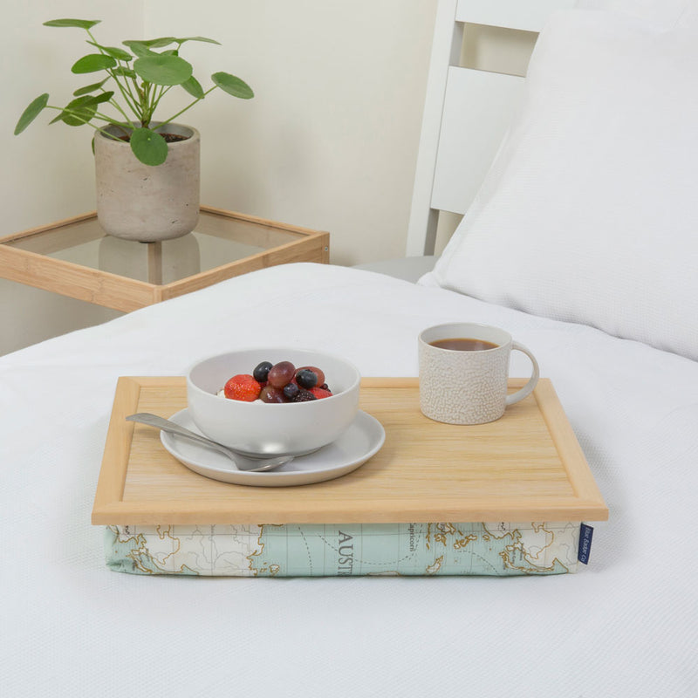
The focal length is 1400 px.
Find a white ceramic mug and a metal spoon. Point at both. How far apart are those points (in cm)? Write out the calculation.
White ceramic mug: pixel (468, 374), depth ≈ 139.0 cm
Metal spoon: pixel (214, 445), depth ≈ 127.3 cm
Gap across the image ≈ 24.9 cm
Depth gap = 139.0 - 127.3 = 11.7 cm
Total distance = sqrt(gap across the image^2 + depth gap^2) = sqrt(24.9^2 + 11.7^2) = 27.5 cm
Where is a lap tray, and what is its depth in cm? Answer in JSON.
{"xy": [358, 499], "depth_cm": 121.6}
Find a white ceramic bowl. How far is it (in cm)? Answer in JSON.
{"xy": [272, 417], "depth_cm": 123.7}
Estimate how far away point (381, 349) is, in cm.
169.2
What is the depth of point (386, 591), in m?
1.203
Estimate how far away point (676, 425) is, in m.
1.488
